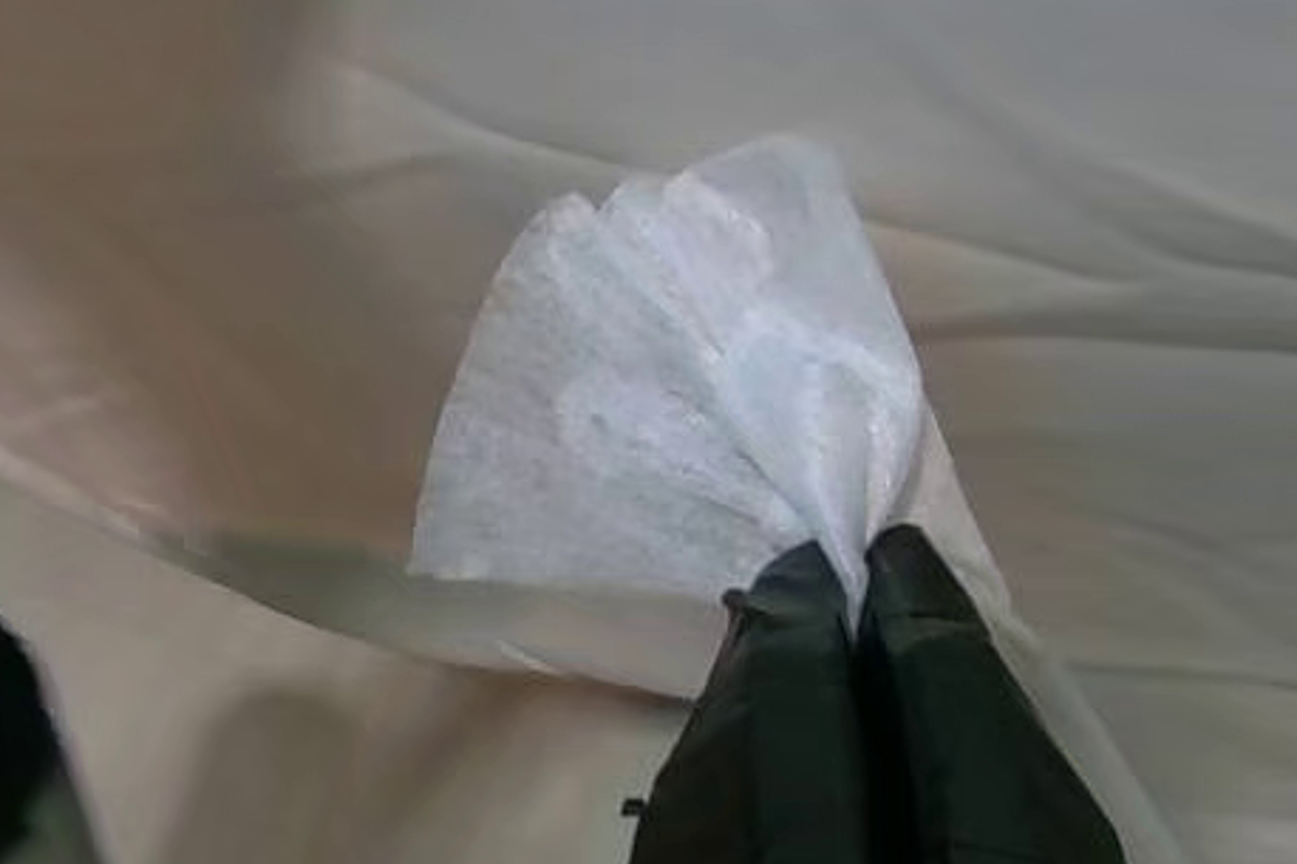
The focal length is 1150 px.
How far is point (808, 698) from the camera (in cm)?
7.7
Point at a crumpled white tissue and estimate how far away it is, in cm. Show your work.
Position in the image: (669, 400)
Edges: (599, 204), (713, 601)
Apparent span = √((713 − 599)² + (601 − 204)²) = 413 px
Real span ≈ 4.4 cm
Depth = focal length × real span / apparent span = 1150 × 4.4 / 413 = 12.3 cm
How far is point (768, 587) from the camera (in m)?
0.097
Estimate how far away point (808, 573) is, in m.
0.100
